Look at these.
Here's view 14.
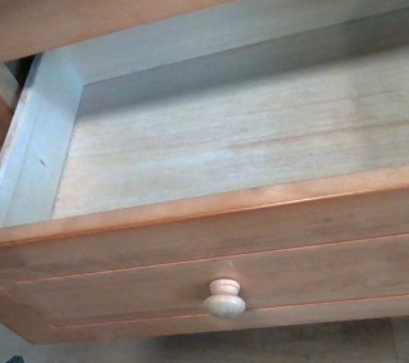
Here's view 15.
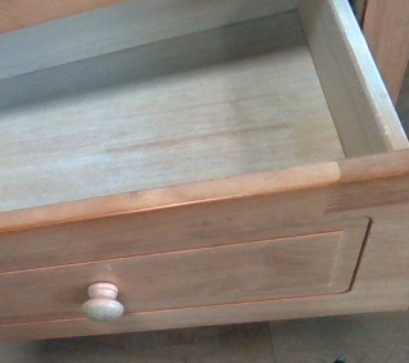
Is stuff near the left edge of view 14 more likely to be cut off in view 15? Yes
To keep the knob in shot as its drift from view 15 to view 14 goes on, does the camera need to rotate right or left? Right
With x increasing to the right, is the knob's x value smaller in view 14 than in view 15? No
